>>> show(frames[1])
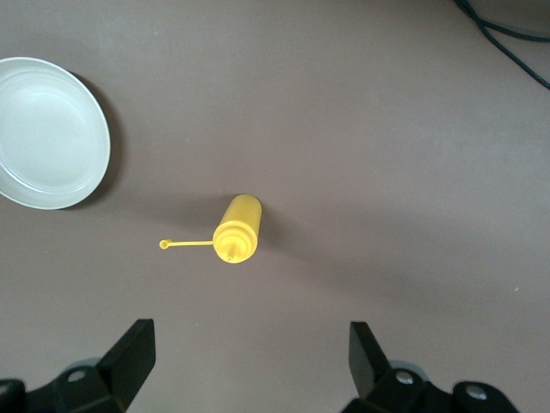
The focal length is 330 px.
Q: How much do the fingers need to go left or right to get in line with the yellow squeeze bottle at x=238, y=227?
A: 0.028 m left
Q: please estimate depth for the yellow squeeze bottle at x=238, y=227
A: 0.352 m
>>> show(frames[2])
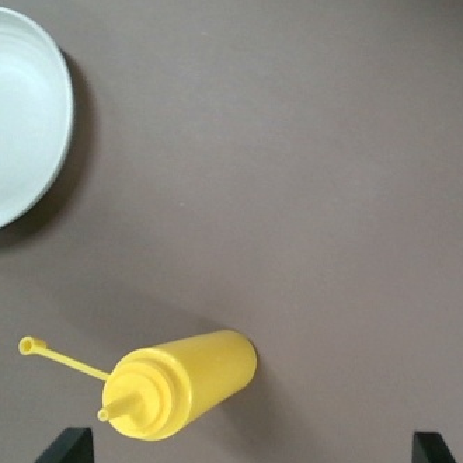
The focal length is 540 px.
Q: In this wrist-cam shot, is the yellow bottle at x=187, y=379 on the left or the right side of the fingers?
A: Left
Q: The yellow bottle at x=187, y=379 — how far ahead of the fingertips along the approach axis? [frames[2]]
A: 0.115 m
